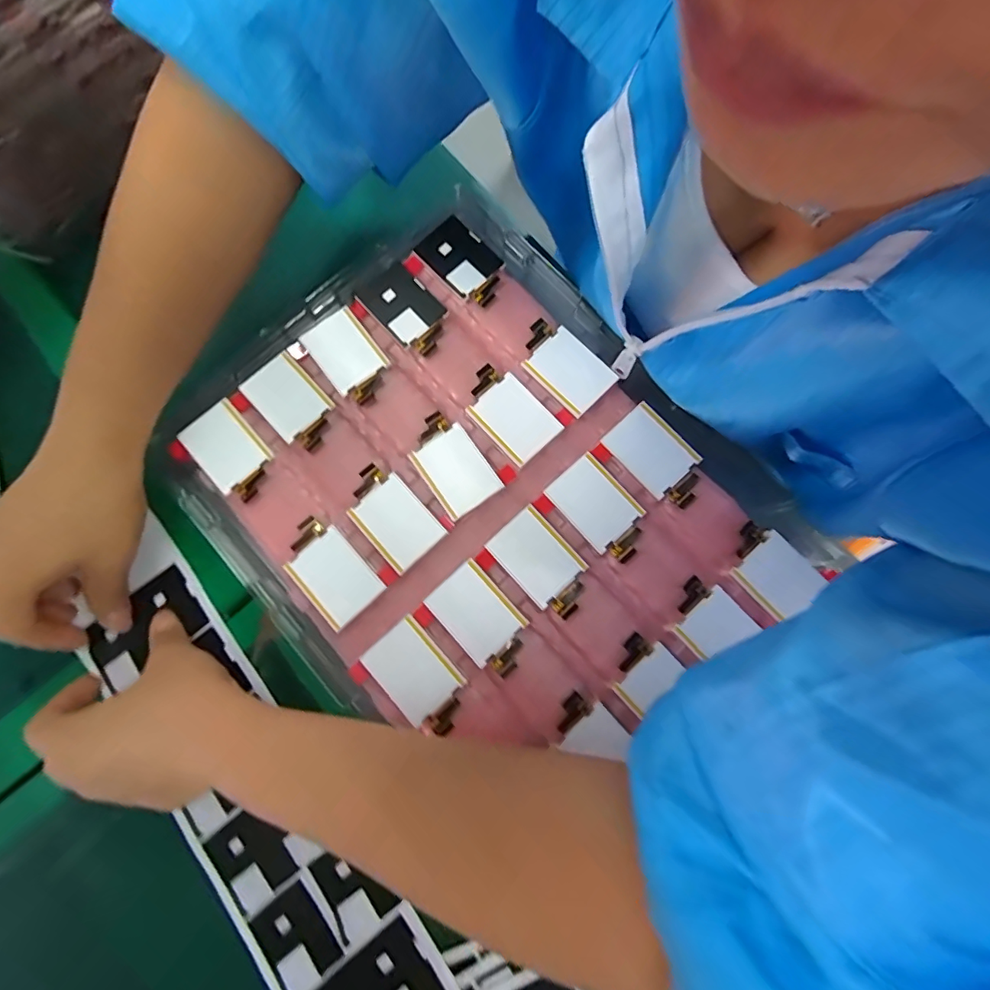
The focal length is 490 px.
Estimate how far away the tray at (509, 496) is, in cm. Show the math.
Opposite edges: (248, 345), (625, 744)
Physical size ≈ 31.6 cm
Size in the image = √((625 - 248)² + (744 - 345)²) = 549 px
Distance from the camera = focal length × physical size / size in the image = 490 × 31.6 / 549 = 28.2 cm
